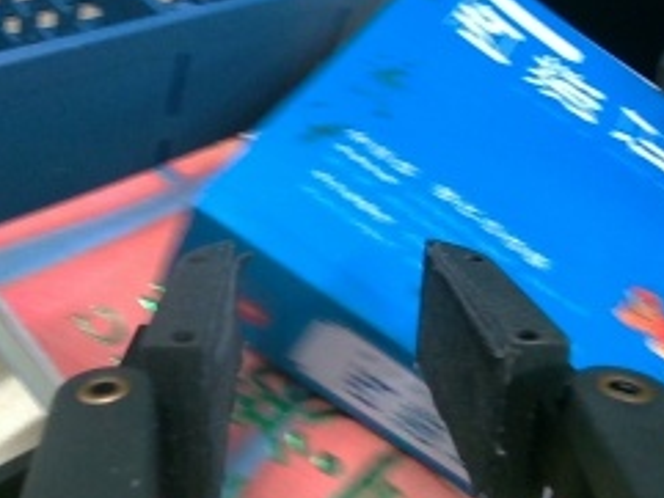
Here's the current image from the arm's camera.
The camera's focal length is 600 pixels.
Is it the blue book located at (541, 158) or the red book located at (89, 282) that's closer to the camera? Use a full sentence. Of the two, the blue book located at (541, 158) and the red book located at (89, 282), the one nearest the camera is the red book.
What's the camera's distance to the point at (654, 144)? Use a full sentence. Relative to the camera, the point at (654, 144) sits at a depth of 0.210 metres.
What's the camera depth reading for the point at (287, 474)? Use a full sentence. The range from the camera to the point at (287, 474) is 0.120 metres.
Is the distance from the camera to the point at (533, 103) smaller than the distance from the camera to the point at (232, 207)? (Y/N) N
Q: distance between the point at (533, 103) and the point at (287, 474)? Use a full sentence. Between the point at (533, 103) and the point at (287, 474), the distance is 0.139 metres.
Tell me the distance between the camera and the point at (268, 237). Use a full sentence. From where the picture was taken, the point at (268, 237) is about 0.121 metres away.
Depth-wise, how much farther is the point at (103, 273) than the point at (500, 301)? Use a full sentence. The front-to-back separation from the point at (500, 301) back to the point at (103, 273) is 0.045 metres.
